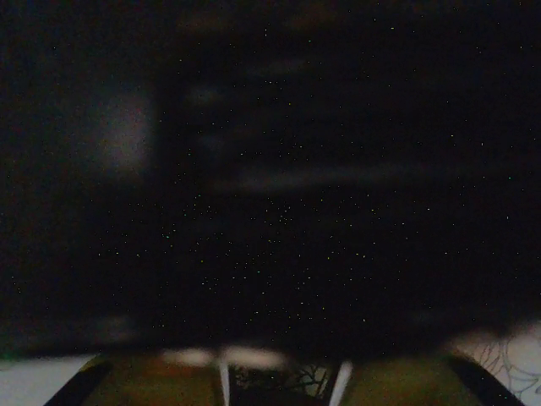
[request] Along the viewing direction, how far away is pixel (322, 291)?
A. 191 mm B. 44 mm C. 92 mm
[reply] C
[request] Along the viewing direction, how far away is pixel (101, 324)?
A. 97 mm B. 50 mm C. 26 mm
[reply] A
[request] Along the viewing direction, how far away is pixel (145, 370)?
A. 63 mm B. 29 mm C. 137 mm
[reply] A
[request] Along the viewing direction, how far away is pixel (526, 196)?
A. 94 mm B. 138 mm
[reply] A
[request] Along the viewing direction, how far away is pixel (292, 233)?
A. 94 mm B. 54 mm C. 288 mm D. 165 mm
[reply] A
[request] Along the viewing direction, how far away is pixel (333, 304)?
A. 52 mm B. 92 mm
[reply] B
